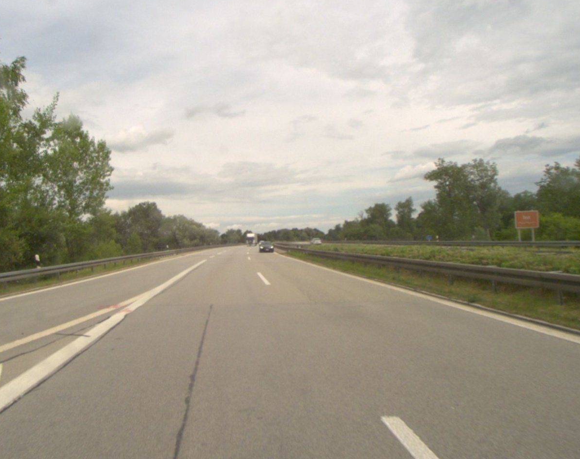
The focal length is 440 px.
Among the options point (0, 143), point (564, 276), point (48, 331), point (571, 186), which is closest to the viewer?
point (48, 331)

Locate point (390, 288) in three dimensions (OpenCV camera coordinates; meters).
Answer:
(2.92, 1.85, 14.17)

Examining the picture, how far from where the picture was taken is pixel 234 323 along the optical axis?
866 cm

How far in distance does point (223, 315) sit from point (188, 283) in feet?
25.3

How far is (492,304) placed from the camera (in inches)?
402

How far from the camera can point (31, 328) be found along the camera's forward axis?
8225 mm

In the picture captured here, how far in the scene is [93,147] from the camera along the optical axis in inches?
1156

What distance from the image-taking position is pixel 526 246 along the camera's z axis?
34.2m

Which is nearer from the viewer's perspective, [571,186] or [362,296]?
[362,296]

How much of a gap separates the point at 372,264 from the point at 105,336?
584 inches

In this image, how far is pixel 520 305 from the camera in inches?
373

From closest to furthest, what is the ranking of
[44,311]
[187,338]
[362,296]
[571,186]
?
[187,338] < [44,311] < [362,296] < [571,186]

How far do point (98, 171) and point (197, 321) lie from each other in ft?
76.4

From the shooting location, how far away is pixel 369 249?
21.7m

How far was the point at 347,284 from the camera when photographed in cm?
1538

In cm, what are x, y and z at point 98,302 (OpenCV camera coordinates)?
(-559, 210, 1189)

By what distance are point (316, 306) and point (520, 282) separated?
13.4 ft

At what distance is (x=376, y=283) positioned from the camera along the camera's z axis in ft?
51.5

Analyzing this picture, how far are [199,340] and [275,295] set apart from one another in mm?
5543

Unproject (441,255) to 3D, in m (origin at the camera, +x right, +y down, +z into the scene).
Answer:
(4.46, 0.83, 14.54)

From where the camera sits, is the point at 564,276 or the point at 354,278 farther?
the point at 354,278

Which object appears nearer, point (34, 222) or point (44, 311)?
point (44, 311)

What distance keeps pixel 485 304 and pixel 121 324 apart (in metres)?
7.85
